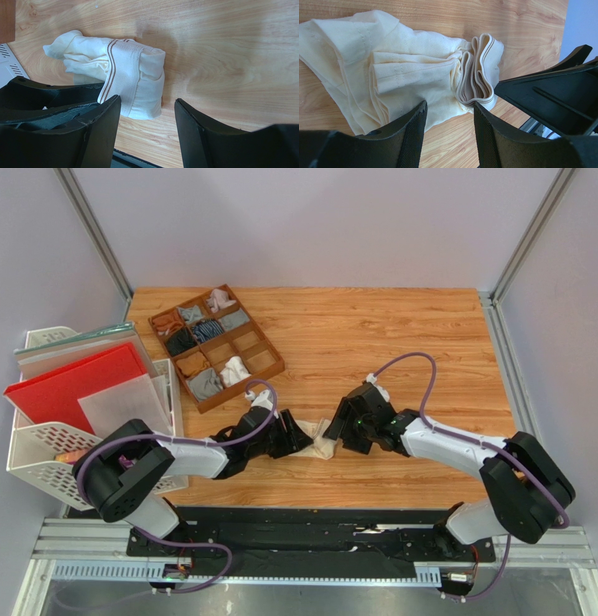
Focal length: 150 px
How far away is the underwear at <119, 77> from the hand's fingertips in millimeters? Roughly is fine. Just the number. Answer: 36
